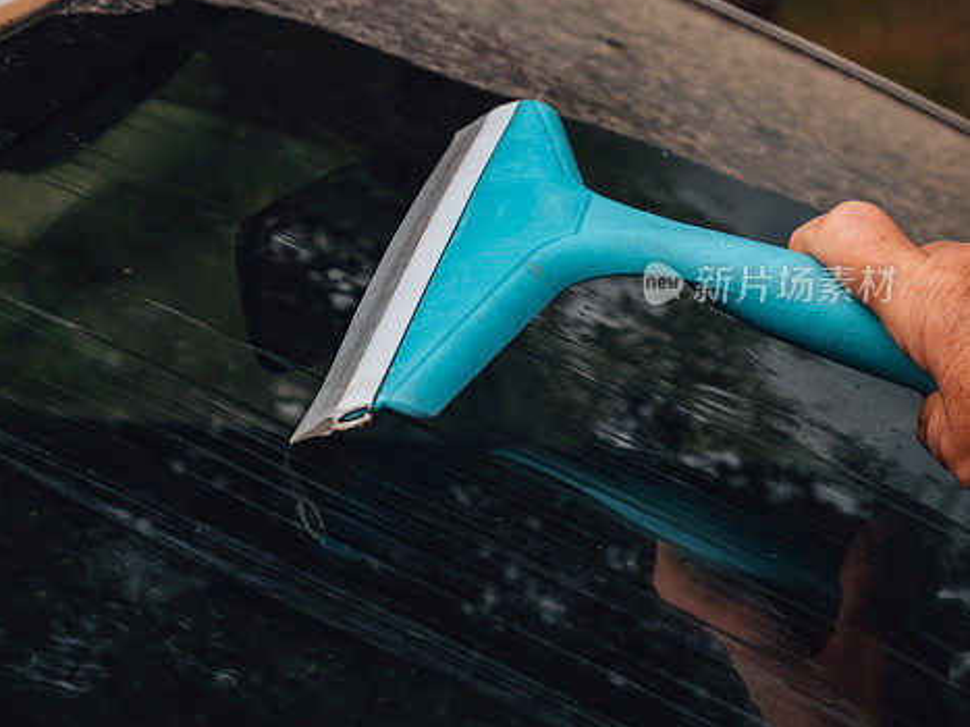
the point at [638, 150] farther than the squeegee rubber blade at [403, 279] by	15.7 centimetres
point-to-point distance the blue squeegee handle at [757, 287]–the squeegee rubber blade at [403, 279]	13.9 centimetres
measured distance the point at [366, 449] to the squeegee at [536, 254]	12.2 centimetres
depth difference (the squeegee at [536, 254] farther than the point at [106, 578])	14.6 centimetres
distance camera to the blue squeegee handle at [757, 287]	71.1 centimetres
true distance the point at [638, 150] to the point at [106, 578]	37.7 centimetres
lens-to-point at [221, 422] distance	62.2 centimetres
